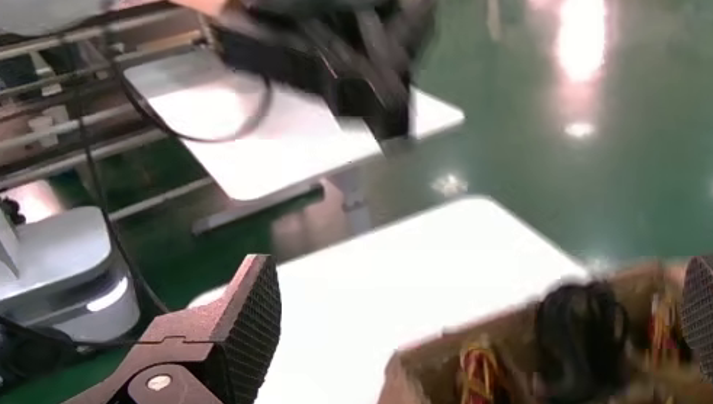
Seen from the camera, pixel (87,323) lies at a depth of 1.89 m.
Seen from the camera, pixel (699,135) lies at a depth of 2.53 m.
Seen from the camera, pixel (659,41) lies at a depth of 3.49 m.
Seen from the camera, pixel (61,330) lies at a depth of 1.86 m.
